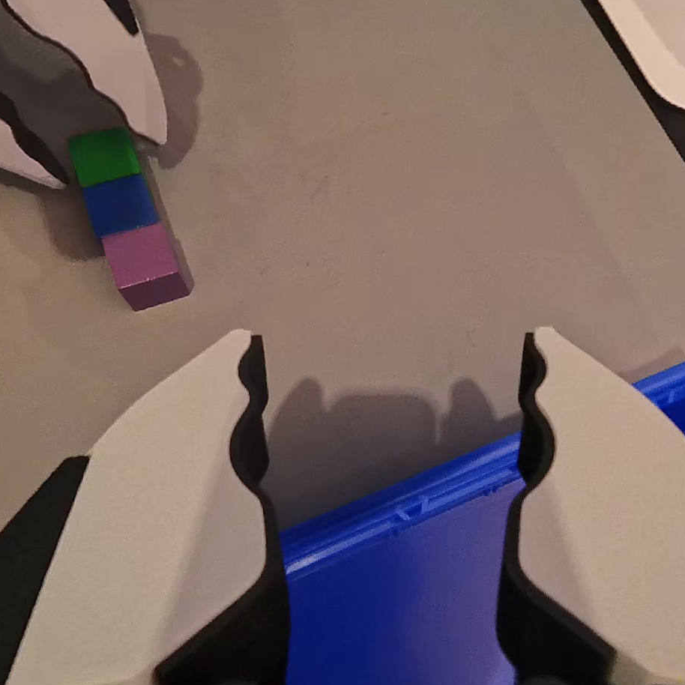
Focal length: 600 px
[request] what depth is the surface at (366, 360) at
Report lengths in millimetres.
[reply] Roughly 275mm.
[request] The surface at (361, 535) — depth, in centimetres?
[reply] The depth is 17.9cm.
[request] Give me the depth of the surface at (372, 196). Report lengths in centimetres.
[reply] The surface at (372, 196) sits about 30.2cm away.
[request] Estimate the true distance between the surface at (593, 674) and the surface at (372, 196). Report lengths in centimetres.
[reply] That's roughly 26.4cm.
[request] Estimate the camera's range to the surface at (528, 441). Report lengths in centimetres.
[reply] Its depth is about 10.0cm.
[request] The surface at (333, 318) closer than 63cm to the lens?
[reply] yes
